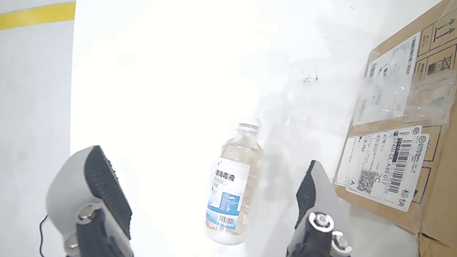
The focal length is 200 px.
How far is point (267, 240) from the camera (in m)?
0.333
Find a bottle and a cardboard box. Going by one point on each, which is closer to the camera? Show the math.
Bottle: at (235, 180), depth: about 26.6 cm
Cardboard box: at (399, 162), depth: about 19.8 cm
Depths: 19.8 < 26.6
Closer to the camera: cardboard box
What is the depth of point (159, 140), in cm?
34.7
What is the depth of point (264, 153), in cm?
33.2
